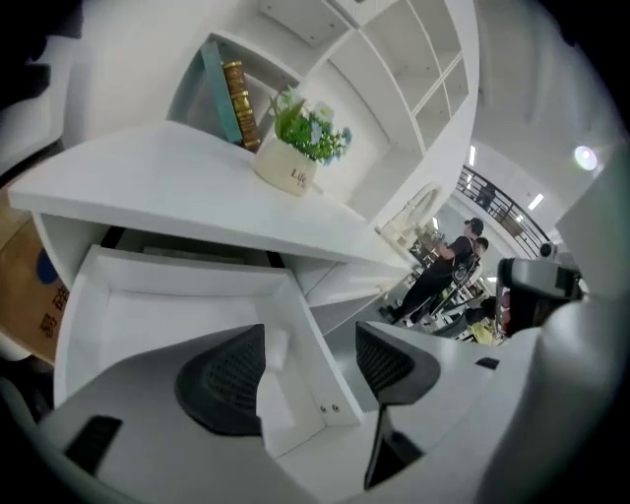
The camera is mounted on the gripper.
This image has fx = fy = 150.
For the surface at (288, 352) versus the surface at (346, 305), the deeper object is the surface at (346, 305).
Given the surface at (267, 287) and the surface at (193, 180), the farther one from the lens is the surface at (267, 287).
The scene depth at the surface at (253, 191) is 18.3 cm.
Relative to the camera, the surface at (200, 263) sits at a depth of 18.9 cm.
From the lens, the surface at (335, 225) is about 29.5 cm away.
Going straight from the surface at (267, 287) to the surface at (288, 352) covers 13.4 cm.
